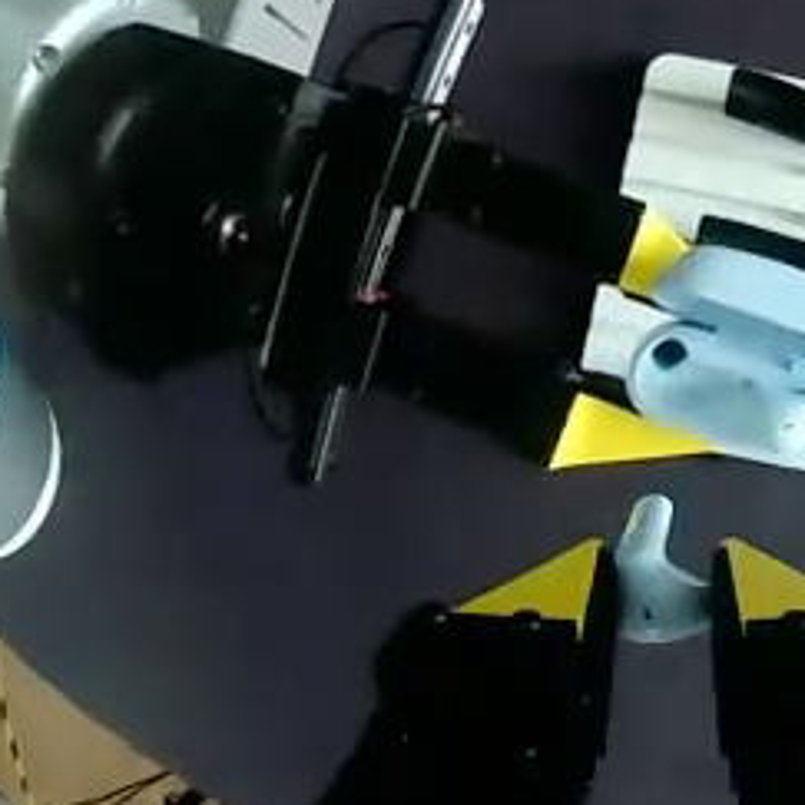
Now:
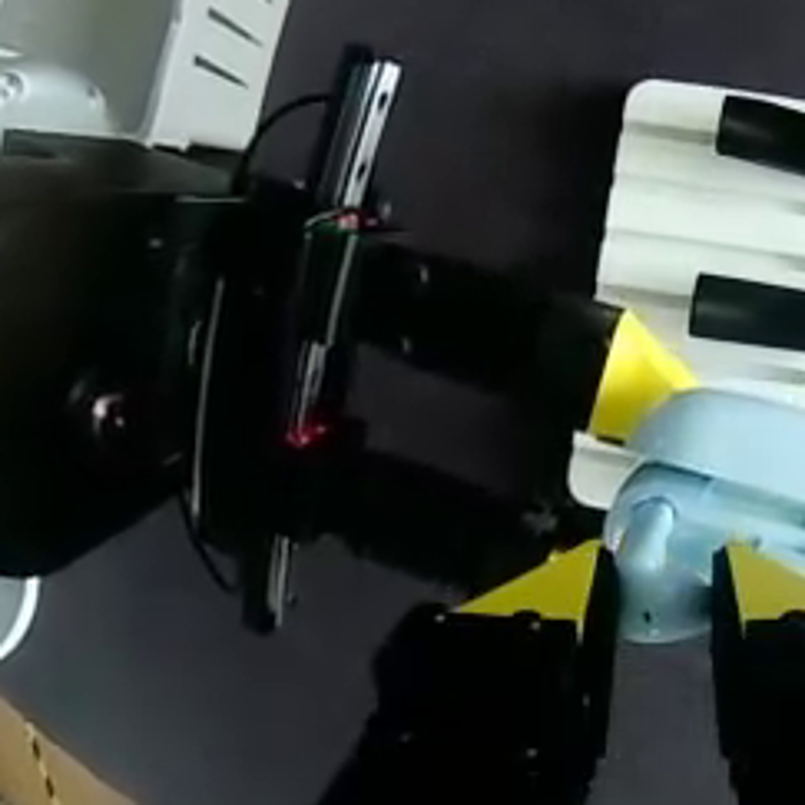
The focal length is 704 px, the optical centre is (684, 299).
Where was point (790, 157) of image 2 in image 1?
[786, 123]
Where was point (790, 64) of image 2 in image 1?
[791, 50]
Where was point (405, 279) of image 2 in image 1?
[481, 161]
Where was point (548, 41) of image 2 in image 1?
[581, 16]
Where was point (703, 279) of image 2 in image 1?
[707, 220]
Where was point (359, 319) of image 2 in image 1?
[434, 195]
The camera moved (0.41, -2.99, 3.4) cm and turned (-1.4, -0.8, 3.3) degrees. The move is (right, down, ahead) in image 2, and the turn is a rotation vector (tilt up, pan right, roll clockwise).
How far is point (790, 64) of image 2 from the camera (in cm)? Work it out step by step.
Match in image 1: (791, 50)
Lens distortion: too large to triangulate
Depth ≈ 25.5 cm
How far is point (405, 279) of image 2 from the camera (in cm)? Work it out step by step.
Match in image 1: (481, 161)
Lens distortion: too large to triangulate
Depth ≈ 12.2 cm
